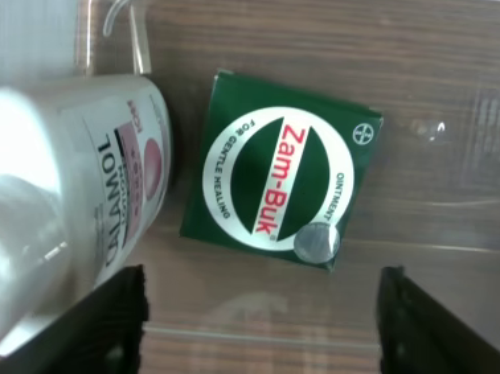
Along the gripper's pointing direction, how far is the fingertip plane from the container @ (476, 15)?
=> Around 114 millimetres forward.
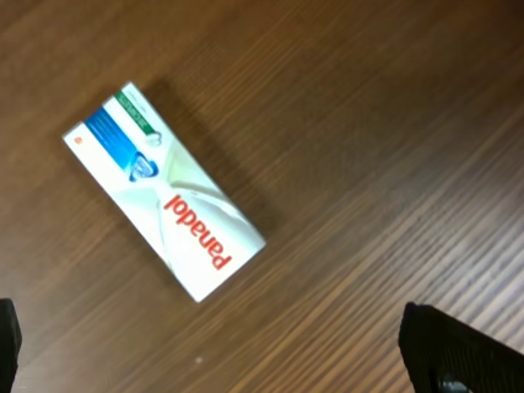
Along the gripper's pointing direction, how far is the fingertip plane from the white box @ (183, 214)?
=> Around 120 millimetres forward.
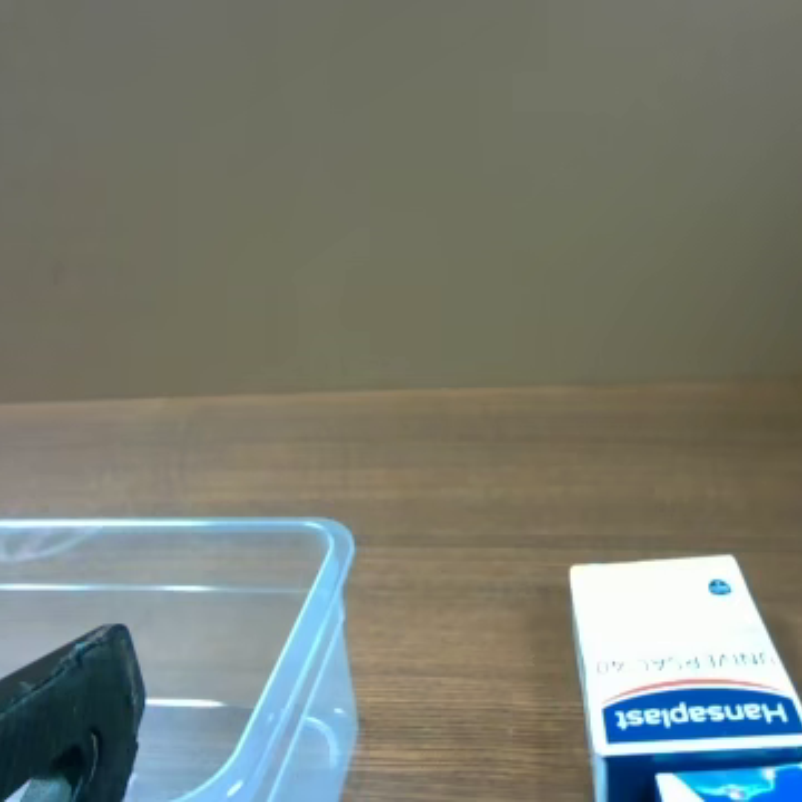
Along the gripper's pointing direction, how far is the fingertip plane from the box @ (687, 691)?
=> Around 136 millimetres forward.
